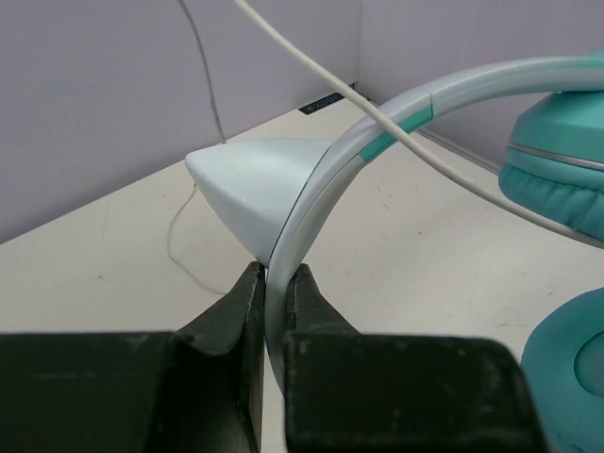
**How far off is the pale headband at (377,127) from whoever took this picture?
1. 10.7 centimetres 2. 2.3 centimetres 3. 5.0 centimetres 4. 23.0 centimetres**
1. 10.7 centimetres

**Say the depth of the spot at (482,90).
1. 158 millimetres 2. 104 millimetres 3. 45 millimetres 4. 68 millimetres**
2. 104 millimetres

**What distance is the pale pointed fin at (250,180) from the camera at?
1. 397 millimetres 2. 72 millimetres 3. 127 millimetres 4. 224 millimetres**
3. 127 millimetres

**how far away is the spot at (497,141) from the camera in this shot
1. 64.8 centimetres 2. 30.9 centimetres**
1. 64.8 centimetres

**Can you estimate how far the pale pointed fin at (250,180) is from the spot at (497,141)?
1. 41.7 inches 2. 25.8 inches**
2. 25.8 inches

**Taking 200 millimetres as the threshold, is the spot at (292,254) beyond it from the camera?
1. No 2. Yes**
1. No

